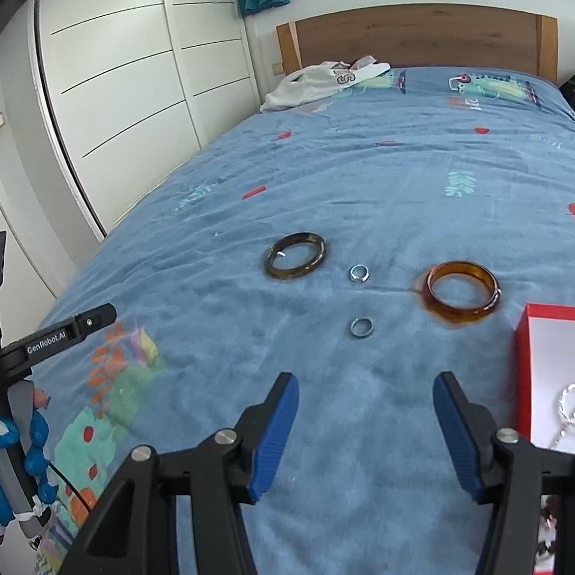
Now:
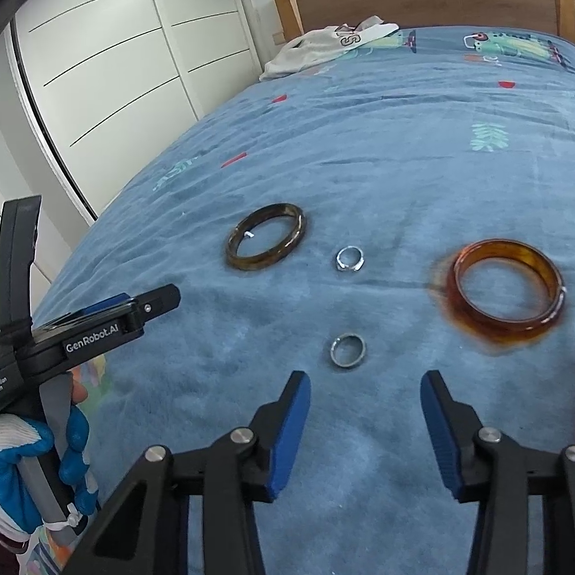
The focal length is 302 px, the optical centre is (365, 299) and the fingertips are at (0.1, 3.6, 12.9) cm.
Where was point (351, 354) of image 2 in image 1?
[364, 329]
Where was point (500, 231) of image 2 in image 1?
[459, 255]
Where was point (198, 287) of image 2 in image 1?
[247, 289]
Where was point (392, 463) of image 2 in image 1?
[392, 391]
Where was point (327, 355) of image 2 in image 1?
[348, 330]
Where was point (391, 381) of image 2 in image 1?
[390, 342]
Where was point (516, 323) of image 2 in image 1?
[467, 309]
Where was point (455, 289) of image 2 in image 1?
[428, 292]
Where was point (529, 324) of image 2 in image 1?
[475, 310]
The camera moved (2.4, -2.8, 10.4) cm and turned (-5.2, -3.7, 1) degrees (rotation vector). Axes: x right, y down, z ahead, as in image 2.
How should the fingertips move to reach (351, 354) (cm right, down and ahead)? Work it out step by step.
Same point in image 1: (364, 329)
Lens distortion: small
Without the rotation = (364, 329) rotated by (5.2, 3.7, -1) degrees = (384, 301)
Parallax in y = 301 − 354 = -53 px
Pixels from centre = 301 − 299 = 2 px
Depth = (focal length × move down − pixels from centre × move ahead) ÷ parallax = (302 × (-2.8) − 2 × 10.4) ÷ (-53) = (-845.6 − 20.8) ÷ (-53) = -866.4 ÷ (-53) = 16.3 cm
Right of the camera = (x − centre x) × depth ÷ focal length = (351 − 365) × 16.3 ÷ 302 = -0.8 cm
Down from the camera = (y − centre y) × depth ÷ focal length = (354 − 299) × 16.3 ÷ 302 = 3.0 cm
From the fingertips = (right, down, depth) − fingertips = (-0.8, 3.0, 16.3) − (0.1, 3.6, 12.9) = (-0.9, -0.6, 3.4) cm
Between the fingers? no
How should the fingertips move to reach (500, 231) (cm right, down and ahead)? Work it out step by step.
Same point in image 1: (459, 255)
Lens distortion: too large to triangulate
Depth by eye ≈ 20.0 cm
Right of the camera ≈ 9.7 cm
Down from the camera ≈ -4.9 cm
From the fingertips = (right, down, depth) − fingertips = (9.7, -4.9, 20.0) − (0.1, 3.6, 12.9) = (9.6, -8.5, 7.1) cm
Between the fingers? no
